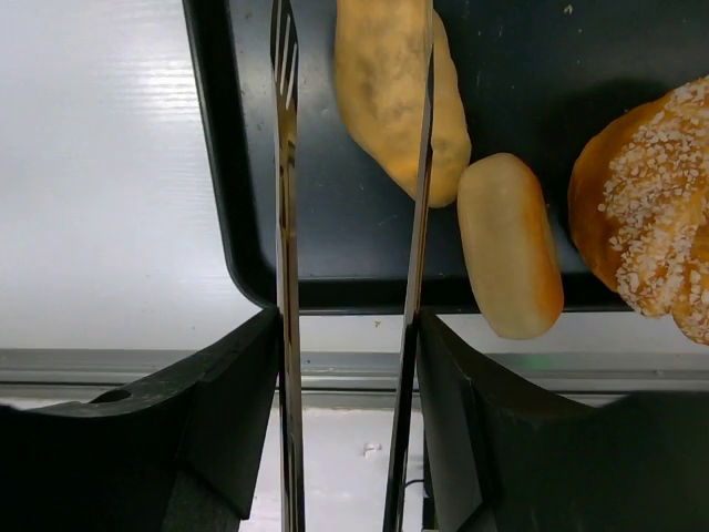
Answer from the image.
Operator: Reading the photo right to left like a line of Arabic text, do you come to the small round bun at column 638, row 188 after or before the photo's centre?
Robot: Before.
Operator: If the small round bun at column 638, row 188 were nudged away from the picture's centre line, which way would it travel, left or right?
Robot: Right.
